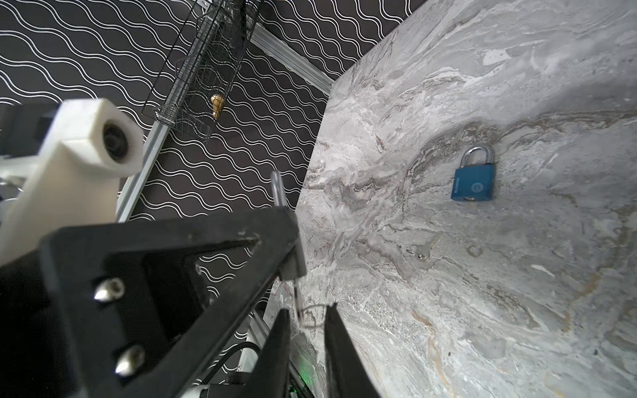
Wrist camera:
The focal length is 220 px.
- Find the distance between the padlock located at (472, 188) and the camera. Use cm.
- Somewhere near 23.8 cm.
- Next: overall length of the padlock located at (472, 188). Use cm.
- 6.5 cm, roughly.
